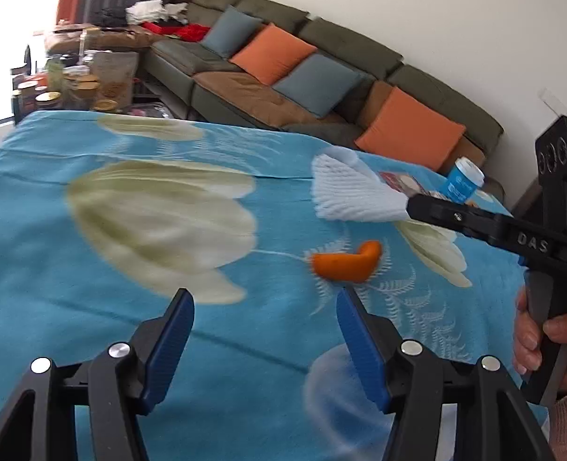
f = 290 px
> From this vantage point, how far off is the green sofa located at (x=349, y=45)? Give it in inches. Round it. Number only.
58
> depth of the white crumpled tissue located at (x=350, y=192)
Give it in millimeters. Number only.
279
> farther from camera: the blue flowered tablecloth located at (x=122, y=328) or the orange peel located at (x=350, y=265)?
orange peel
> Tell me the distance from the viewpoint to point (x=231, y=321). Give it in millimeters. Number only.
164
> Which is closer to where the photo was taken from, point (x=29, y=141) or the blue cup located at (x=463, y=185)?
point (x=29, y=141)
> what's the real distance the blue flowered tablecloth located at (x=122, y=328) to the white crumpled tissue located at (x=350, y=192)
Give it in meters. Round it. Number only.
0.23
